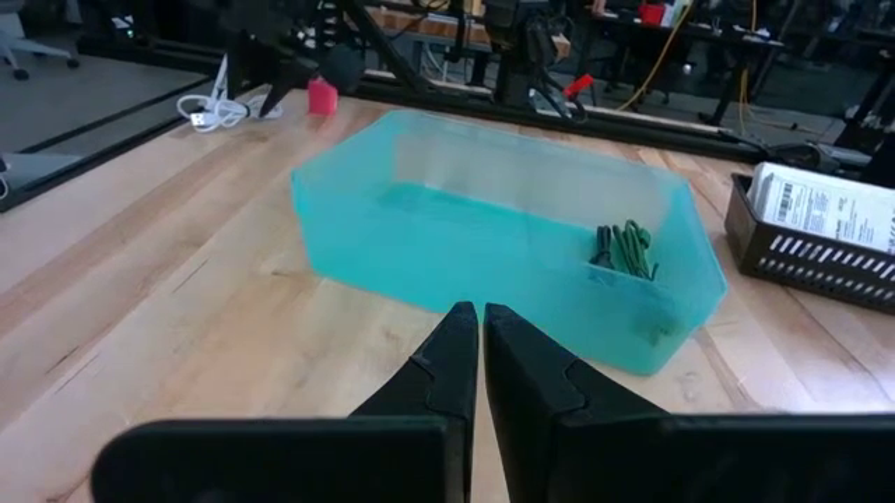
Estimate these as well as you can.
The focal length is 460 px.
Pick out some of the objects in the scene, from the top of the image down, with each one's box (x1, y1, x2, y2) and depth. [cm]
office chair: [606, 32, 695, 112]; 353.7 cm
teal plastic bin: [292, 110, 726, 374]; 39.9 cm
black plastic basket: [726, 175, 895, 314]; 34.6 cm
black cable bundle: [590, 226, 614, 270]; 37.9 cm

